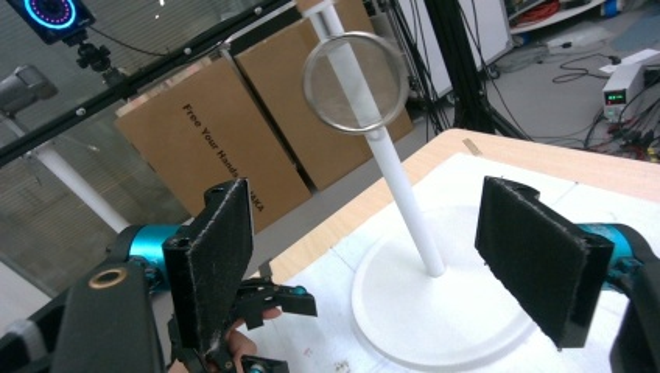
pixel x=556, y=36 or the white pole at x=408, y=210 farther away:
pixel x=556, y=36
